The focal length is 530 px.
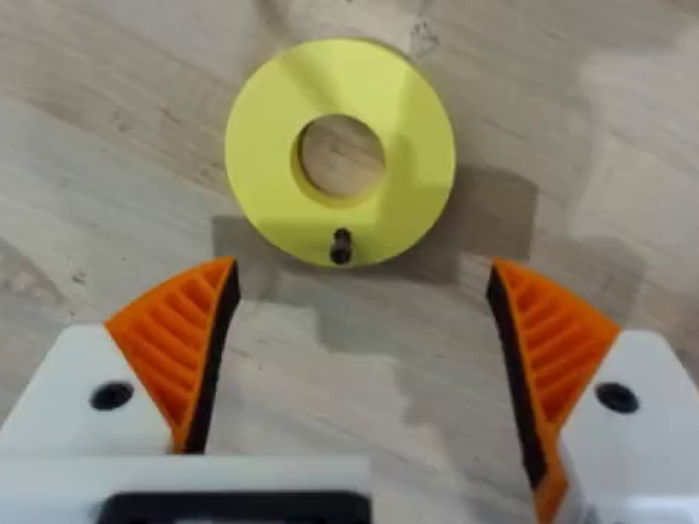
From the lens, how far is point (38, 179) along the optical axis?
9.44 inches

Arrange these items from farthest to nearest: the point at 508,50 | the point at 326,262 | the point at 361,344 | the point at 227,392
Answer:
the point at 227,392 > the point at 361,344 > the point at 326,262 > the point at 508,50

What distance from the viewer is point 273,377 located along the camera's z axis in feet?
0.88

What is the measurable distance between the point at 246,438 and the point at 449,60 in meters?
0.21

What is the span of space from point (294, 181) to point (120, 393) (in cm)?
10.0

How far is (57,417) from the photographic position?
143mm

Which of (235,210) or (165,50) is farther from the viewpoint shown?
(235,210)

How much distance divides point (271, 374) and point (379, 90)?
0.489ft

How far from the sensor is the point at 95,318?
10.51 inches

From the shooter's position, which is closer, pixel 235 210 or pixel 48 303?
pixel 235 210

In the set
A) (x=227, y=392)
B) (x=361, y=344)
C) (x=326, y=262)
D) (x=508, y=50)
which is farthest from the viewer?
(x=227, y=392)

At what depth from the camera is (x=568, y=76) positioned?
7.80 inches

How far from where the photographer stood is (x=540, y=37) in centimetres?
19.4

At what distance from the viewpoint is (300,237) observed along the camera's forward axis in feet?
0.72

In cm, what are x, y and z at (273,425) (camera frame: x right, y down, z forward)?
(-4.0, 8.6, 28.0)

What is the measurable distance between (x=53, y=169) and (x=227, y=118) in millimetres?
86

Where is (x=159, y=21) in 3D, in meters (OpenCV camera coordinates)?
(-0.075, -0.095, 0.207)

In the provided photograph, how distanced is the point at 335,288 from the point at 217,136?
0.08 m

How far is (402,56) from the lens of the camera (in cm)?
20.2

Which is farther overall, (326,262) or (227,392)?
(227,392)

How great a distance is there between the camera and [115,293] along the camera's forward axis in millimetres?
259

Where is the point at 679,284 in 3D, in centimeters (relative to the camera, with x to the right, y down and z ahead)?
(13.9, 1.0, 22.5)

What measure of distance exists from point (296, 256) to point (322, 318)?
0.136 ft
